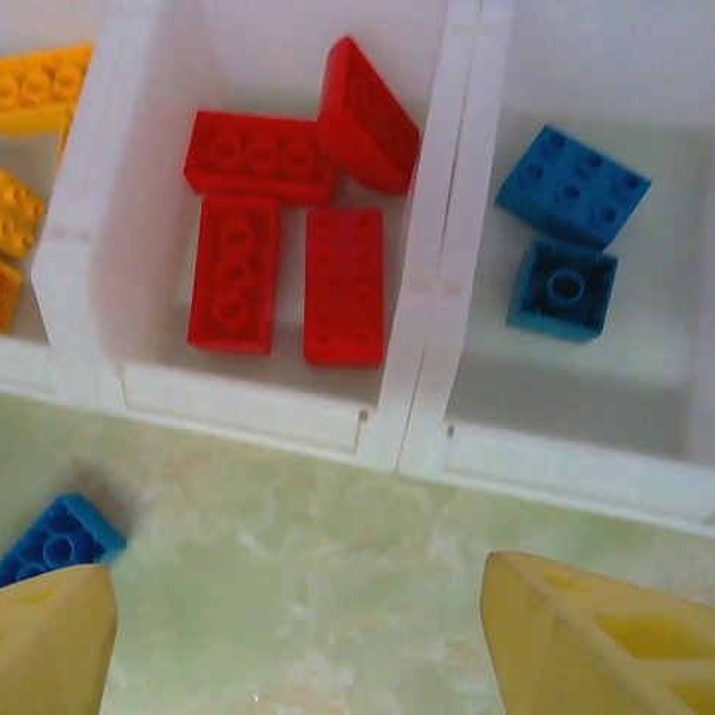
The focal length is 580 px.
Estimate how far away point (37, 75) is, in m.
0.275
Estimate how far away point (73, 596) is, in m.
0.078
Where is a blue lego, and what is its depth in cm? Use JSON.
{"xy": [568, 189], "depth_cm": 23.0}
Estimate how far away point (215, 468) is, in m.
0.253
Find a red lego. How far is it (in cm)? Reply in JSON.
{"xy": [368, 133], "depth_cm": 22.4}
